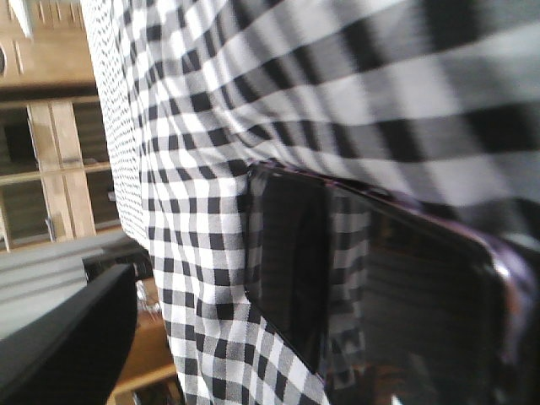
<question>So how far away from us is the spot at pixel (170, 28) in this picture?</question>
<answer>Somewhere near 8.5 in.</answer>
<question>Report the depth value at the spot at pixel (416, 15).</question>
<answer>Depth: 2.6 in.</answer>
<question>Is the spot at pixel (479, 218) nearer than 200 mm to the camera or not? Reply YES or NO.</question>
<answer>YES</answer>
